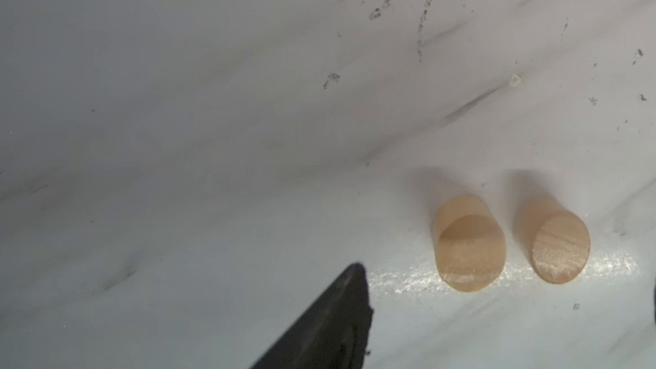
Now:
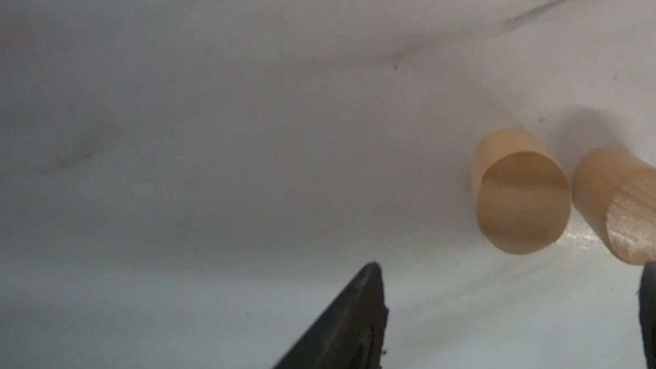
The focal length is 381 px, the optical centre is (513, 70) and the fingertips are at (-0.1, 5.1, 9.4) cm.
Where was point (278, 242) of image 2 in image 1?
[285, 316]
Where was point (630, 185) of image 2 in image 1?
[547, 225]
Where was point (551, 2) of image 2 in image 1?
[480, 96]
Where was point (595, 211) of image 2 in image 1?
[527, 248]
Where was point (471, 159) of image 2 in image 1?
[430, 225]
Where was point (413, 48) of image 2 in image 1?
[380, 147]
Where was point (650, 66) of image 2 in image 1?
[559, 130]
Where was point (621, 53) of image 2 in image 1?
[537, 124]
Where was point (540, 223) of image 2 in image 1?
[485, 266]
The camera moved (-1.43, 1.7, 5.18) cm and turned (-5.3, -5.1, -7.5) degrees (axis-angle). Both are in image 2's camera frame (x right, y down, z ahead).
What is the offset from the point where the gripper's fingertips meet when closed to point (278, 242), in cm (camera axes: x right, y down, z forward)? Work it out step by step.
Same point in image 1: (285, 316)
Lens distortion: small
Corrected for the turn = (285, 316) rotated by (5.3, 5.1, 7.5) degrees = (314, 232)
Disparity in x = 314 - 278 = 36 px
Pixels from centre = 314 - 513 = -199 px
Depth = (focal length * move right - pixels from centre * move ahead) / disparity = (381 * (-1.43) - (-199) * 5.18) / 36 = (-544.83 - (-1030.82)) / 36 = 485.99 / 36 = 13.5 cm
Right of the camera ~ -8.4 cm
Down from the camera ~ 5.7 cm
From the fingertips = (right, down, depth) - fingertips = (-8.4, 5.7, 13.5) - (-0.1, 5.1, 9.4) = (-8.3, 0.6, 4.1) cm
Between the fingers? no
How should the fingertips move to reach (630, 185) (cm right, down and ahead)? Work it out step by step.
Same point in image 1: (547, 225)
Lens distortion: small
Corrected for the turn = (547, 225) rotated by (5.3, 5.1, 7.5) degrees = (562, 192)
Disparity in x = 562 - 630 = -68 px
Pixels from centre = 562 - 513 = 49 px
Depth = (focal length * move right - pixels from centre * move ahead) / disparity = (381 * (-1.43) - 49 * 5.18) / (-68) = (-544.83 - 253.82) / (-68) = -798.65 / (-68) = 11.7 cm
Right of the camera ~ 3.6 cm
Down from the camera ~ 3.4 cm
From the fingertips = (right, down, depth) - fingertips = (3.6, 3.4, 11.7) - (-0.1, 5.1, 9.4) = (3.7, -1.7, 2.3) cm
Between the fingers? no
